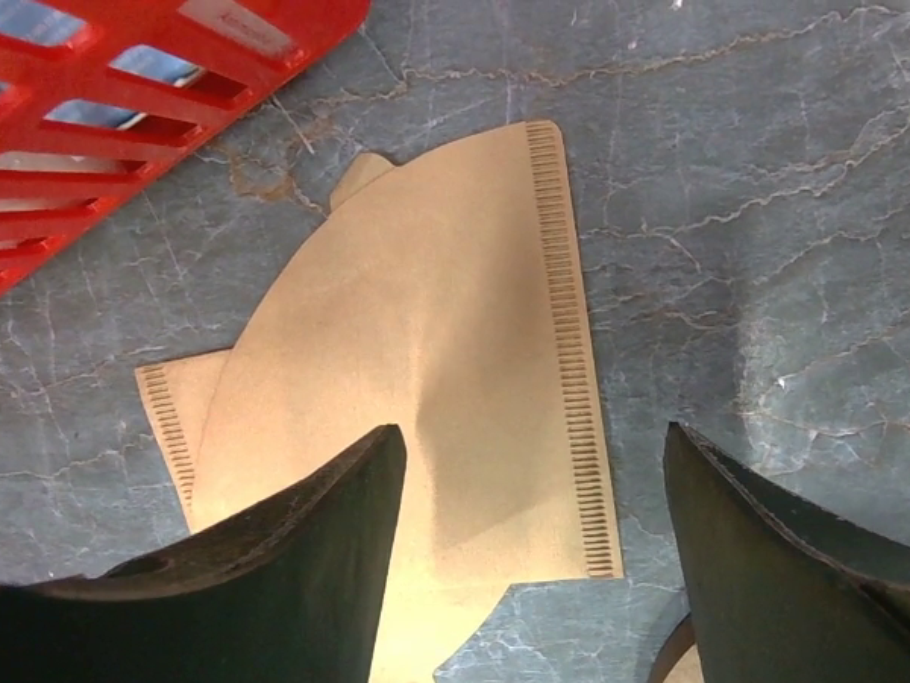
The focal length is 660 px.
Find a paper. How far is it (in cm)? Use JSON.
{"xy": [417, 330], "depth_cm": 16.2}
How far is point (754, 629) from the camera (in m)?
0.090
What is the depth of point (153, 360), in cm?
17.3
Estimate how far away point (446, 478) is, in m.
0.169
